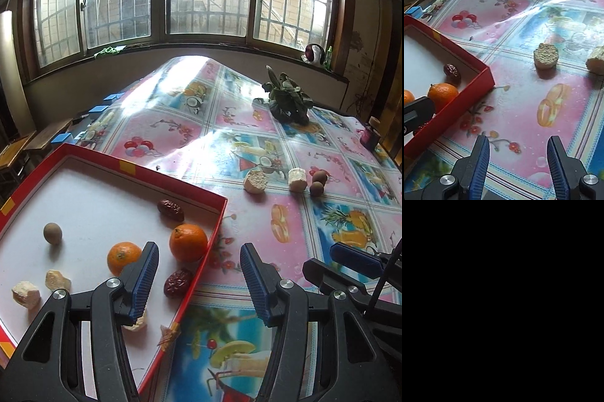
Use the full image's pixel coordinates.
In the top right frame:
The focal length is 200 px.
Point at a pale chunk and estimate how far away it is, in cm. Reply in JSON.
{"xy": [601, 58], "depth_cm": 18.9}
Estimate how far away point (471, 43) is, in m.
0.295
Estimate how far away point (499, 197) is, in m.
0.148
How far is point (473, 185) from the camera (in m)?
0.078
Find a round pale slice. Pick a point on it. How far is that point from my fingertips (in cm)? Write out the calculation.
Where the fingertips would meet: pixel (516, 147), depth ≈ 12.9 cm
Round pale slice: pixel (547, 56), depth ≈ 22.0 cm
Forward = object depth - fingertip depth = 22.0 - 12.9 = 9.1 cm
Right of the fingertips ≈ 3.5 cm
Down from the fingertips ≈ -7.6 cm
Distance = √(forward² + right² + down²) = √(9.1² + 3.5² + (-7.6)²) = 12.4 cm
